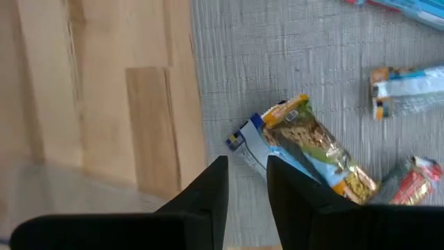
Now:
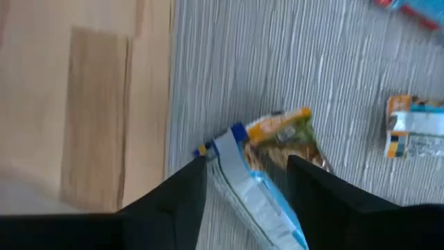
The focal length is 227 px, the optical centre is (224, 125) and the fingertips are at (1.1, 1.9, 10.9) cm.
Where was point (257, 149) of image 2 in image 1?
[273, 130]
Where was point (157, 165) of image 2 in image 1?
[201, 154]
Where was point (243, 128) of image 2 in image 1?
[259, 117]
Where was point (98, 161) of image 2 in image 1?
[159, 158]
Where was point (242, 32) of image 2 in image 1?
[245, 45]
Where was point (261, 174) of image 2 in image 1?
[278, 149]
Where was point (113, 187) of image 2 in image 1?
[173, 175]
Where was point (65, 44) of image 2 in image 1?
[122, 80]
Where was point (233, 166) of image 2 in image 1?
[257, 146]
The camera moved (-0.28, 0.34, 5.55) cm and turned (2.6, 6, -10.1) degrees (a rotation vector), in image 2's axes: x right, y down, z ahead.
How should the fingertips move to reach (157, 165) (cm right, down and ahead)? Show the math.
Match in image 1: (201, 154)
Lens distortion: small
Corrected for the turn = (201, 154) rotated by (-2.6, -6, 10.1) degrees = (171, 158)
Parallax in x = 171 - 157 = 14 px
Pixels from centre = 171 - 224 = -53 px
Depth = (focal length · move right - pixels from centre · move ahead) / parallax = (227 · (-0.28) - (-53) · 5.55) / 14 = (-63.56 - (-294.15)) / 14 = 230.59 / 14 = 16.5 cm
Right of the camera = (x - centre x) · depth / focal length = (157 - 224) · 16.5 / 227 = -4.9 cm
Down from the camera = (y - centre y) · depth / focal length = (165 - 125) · 16.5 / 227 = 2.9 cm
Offset = (right, down, depth) - fingertips = (-4.9, 2.9, 16.5) - (1.1, 1.9, 10.9) = (-6.0, 1.0, 5.6) cm
Between the fingers? no
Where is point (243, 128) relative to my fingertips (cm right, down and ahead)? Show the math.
Match in image 1: (259, 117)
Lens distortion: small
Corrected for the turn = (259, 117) rotated by (-2.6, -6, 10.1) degrees = (235, 131)
Parallax in x = 235 - 243 = -8 px, too small to triangulate
Depth ≈ 14.1 cm
Right of the camera = (x - centre x) · depth / focal length = (243 - 224) · 14.1 / 227 = 1.2 cm
Down from the camera = (y - centre y) · depth / focal length = (128 - 125) · 14.1 / 227 = 0.2 cm
Offset = (right, down, depth) - fingertips = (1.2, 0.2, 14.1) - (1.1, 1.9, 10.9) = (0.1, -1.7, 3.2) cm
Between the fingers? no
